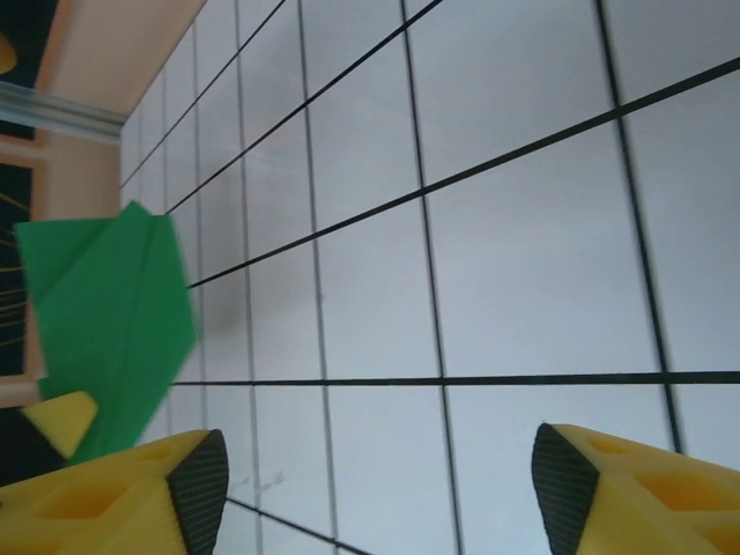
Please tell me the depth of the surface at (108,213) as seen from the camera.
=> ~733 mm
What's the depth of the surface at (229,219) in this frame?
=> ~420 mm
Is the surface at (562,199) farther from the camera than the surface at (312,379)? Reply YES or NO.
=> NO
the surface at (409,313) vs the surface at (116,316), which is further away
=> the surface at (116,316)
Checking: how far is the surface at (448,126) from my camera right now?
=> ~235 mm
